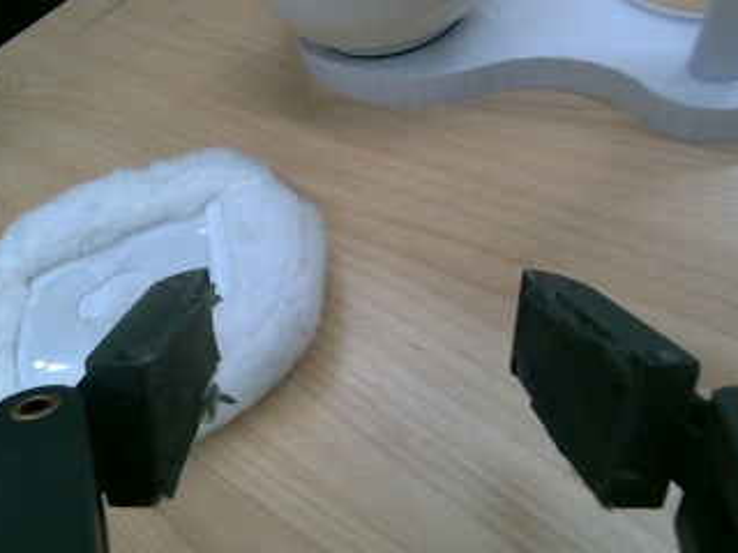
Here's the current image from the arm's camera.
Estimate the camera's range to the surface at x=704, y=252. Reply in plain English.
The depth is 17.3cm.

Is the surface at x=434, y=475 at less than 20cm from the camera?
yes

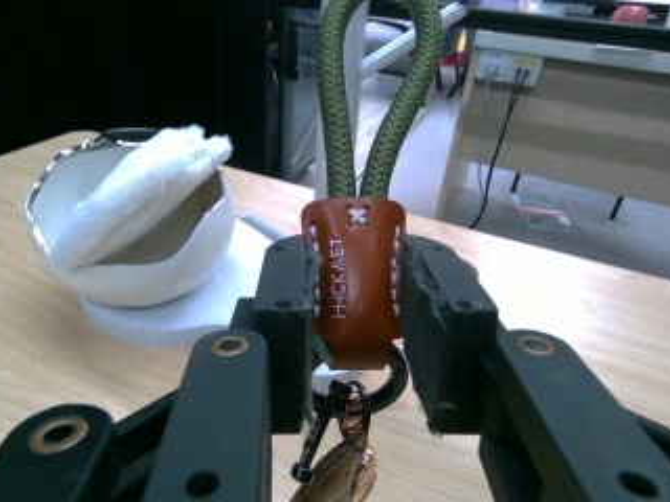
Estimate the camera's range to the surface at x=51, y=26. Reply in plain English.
The depth is 120.7cm.

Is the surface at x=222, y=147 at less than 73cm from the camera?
yes

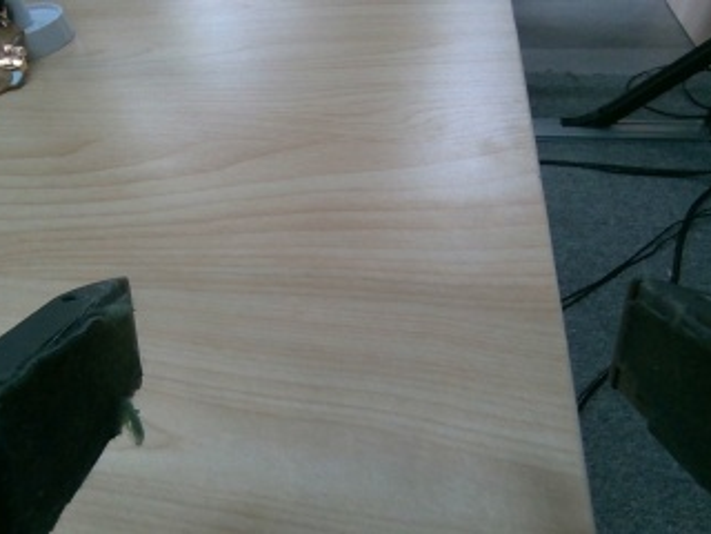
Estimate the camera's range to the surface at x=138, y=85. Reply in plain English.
The depth is 25.9cm.

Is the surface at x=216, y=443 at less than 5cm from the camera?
no

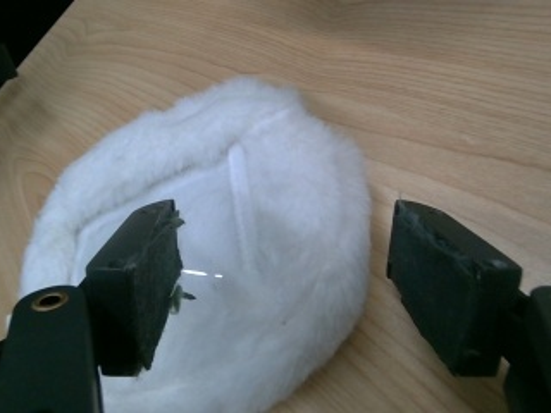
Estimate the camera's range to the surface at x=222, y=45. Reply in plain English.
The depth is 21.2cm.

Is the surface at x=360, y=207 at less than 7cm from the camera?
no

